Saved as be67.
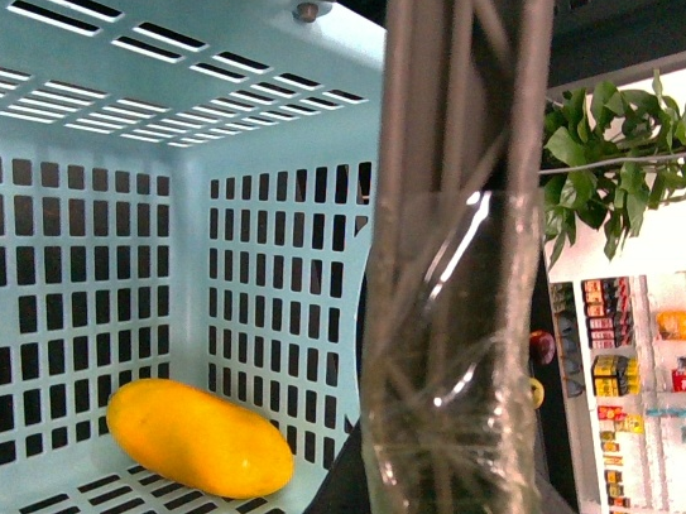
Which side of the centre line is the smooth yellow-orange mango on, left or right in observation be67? left
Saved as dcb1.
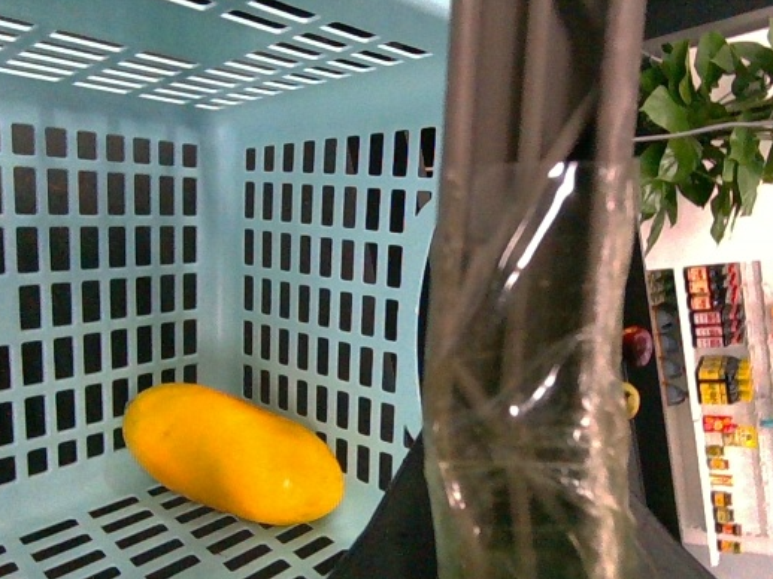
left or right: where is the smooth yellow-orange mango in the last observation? left
